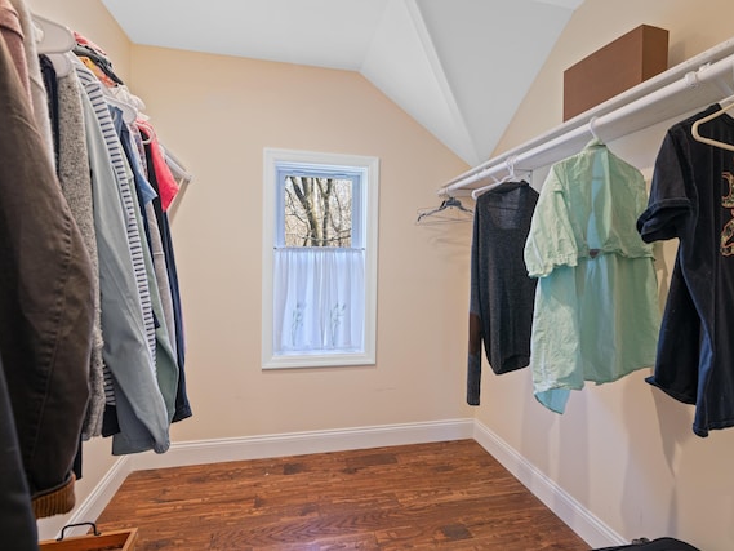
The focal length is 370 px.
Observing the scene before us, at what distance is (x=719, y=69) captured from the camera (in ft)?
2.87

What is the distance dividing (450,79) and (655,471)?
6.40 ft

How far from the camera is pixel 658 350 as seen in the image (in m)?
0.98

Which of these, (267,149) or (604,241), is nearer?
(604,241)

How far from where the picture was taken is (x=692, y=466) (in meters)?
1.26

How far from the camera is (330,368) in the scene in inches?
95.1

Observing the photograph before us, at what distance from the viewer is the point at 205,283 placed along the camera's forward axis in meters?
2.22

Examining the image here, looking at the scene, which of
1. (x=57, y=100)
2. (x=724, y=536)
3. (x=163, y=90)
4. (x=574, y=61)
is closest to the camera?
(x=57, y=100)

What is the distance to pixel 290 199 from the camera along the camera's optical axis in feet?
8.01

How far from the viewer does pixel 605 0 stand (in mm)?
1564

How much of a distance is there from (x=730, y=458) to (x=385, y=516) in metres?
1.35

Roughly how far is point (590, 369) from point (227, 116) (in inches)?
88.2

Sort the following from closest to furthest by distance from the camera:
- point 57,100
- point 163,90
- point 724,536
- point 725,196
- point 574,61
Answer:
point 57,100
point 725,196
point 724,536
point 574,61
point 163,90

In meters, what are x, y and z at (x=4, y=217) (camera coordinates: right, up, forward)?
(-0.42, 0.07, 0.43)

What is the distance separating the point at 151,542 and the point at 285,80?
8.16 ft

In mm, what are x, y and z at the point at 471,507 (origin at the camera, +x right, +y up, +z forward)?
(522, -1162, 1852)

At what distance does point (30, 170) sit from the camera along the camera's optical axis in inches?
17.6

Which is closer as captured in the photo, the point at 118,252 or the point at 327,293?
the point at 118,252

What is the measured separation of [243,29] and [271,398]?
6.93 feet

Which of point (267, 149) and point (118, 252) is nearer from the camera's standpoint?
point (118, 252)

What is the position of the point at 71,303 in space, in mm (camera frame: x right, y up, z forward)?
(-364, -35, 454)

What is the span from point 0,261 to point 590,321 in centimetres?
145

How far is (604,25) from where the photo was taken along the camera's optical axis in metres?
1.57
